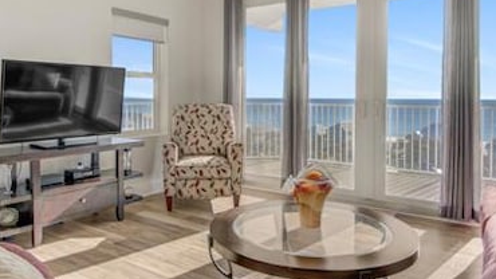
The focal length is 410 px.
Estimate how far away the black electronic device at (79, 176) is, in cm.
356.4
